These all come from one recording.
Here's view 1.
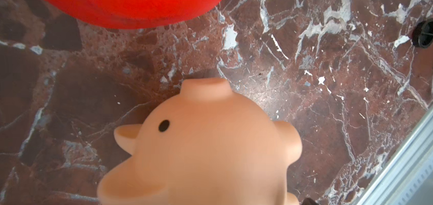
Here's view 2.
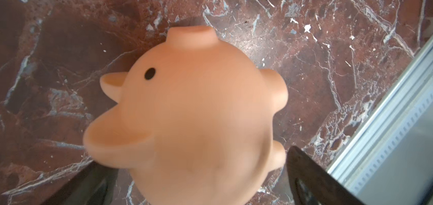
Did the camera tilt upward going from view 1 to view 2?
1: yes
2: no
2
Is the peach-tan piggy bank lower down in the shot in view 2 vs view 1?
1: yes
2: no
2
